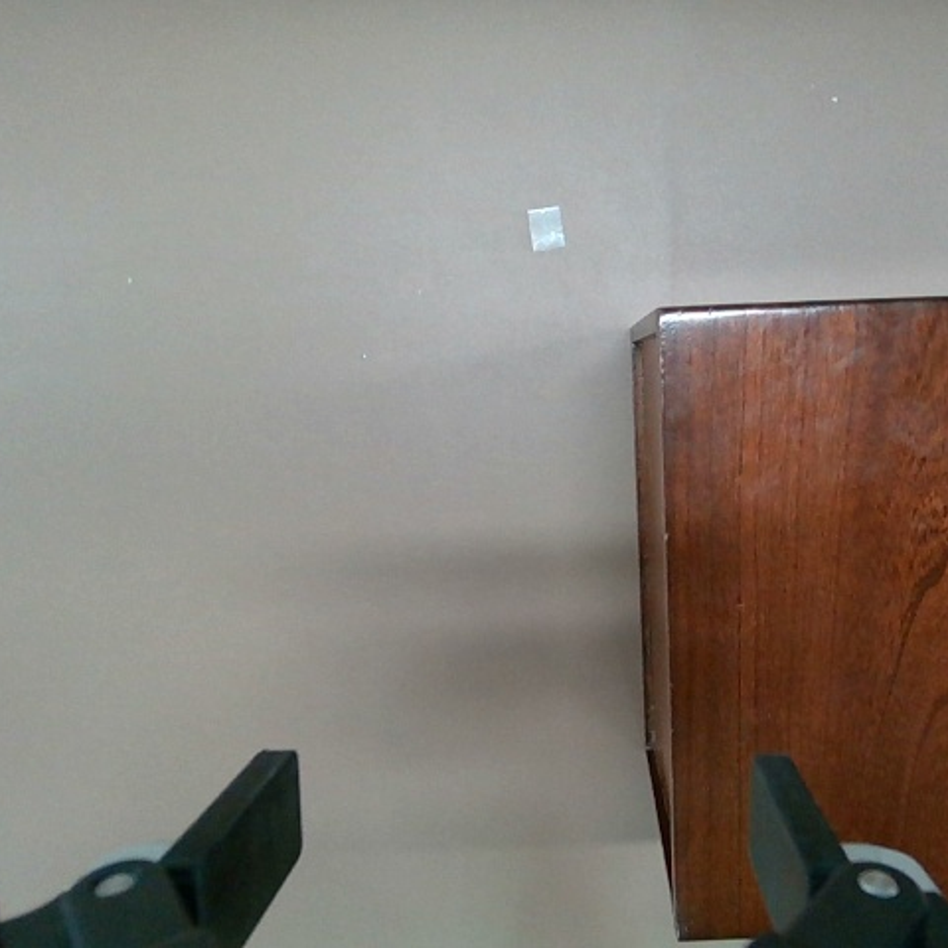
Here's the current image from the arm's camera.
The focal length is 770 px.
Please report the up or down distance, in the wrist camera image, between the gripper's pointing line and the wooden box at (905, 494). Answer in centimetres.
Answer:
up 3.7 cm
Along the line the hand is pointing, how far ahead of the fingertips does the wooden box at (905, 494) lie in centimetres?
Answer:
approx. 22.4 cm
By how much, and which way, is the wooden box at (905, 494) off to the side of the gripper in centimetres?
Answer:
right 17.6 cm
